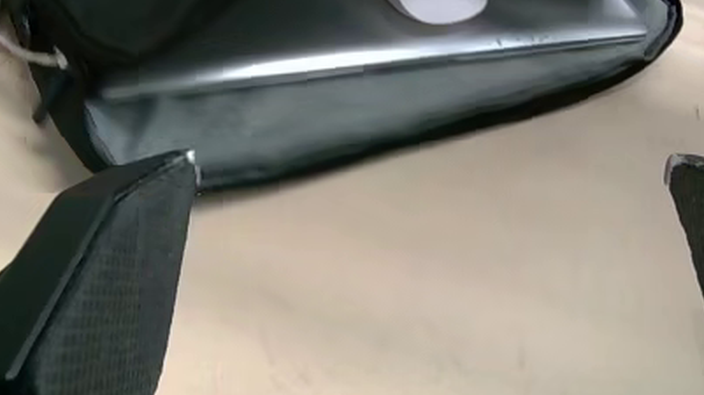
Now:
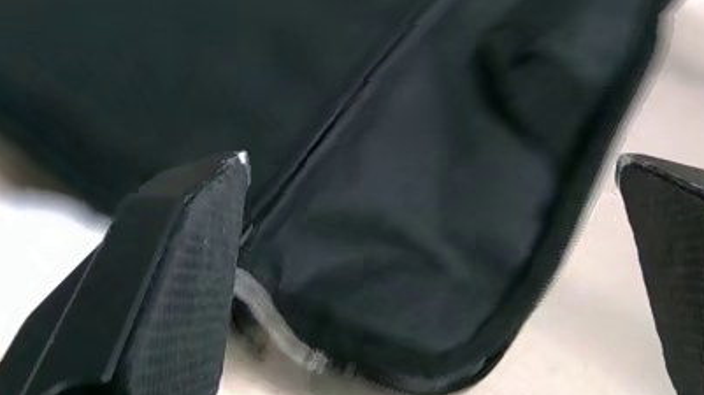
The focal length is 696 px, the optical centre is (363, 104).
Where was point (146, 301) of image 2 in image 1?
on the gripper
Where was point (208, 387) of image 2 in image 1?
on the gripper
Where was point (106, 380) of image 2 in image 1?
on the gripper
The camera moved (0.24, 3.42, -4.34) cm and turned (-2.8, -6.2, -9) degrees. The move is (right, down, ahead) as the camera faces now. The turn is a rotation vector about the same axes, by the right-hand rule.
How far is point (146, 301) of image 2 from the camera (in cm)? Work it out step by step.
Match in image 1: it moves with the camera, so can't triangulate
Estimated depth ≈ 6.5 cm
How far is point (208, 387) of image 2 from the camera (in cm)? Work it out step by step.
Match in image 1: it moves with the camera, so can't triangulate
Estimated depth ≈ 8.1 cm
